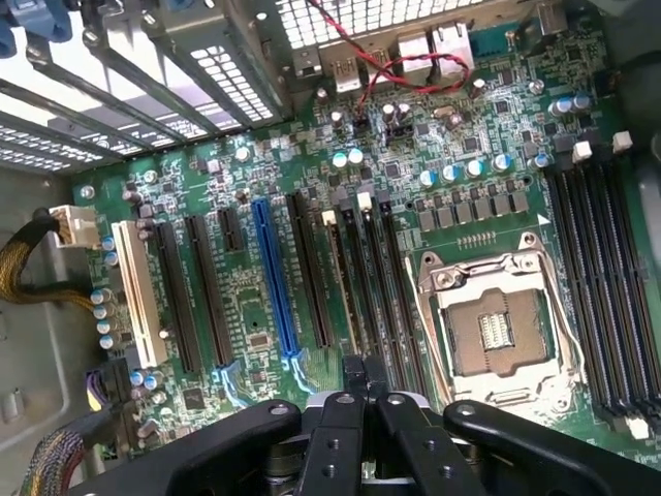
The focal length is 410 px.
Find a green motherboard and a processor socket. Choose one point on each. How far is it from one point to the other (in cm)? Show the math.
Green motherboard: pixel (462, 217), depth ≈ 22.2 cm
Processor socket: pixel (506, 333), depth ≈ 22.6 cm
Gap across the image ≈ 6.9 cm
Depth gap = 22.6 - 22.2 = 0.4 cm
Straight-line distance = √(gap across the image² + depth gap²) = √(6.9² + 0.4²) = 6.9 cm
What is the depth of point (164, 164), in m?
0.243
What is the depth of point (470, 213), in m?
0.222
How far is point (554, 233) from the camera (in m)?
0.224
